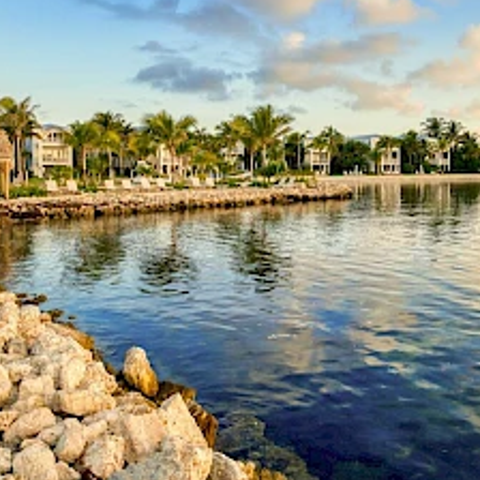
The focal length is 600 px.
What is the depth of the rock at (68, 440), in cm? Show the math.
Opposite edges: (70, 417), (70, 464)
Actual size ≈ 39.9 cm
Apparent size = 464 - 417 = 47 px
Distance from the camera = focal length · actual size / apparent size = 600 · 39.9 / 47 = 509.4 cm
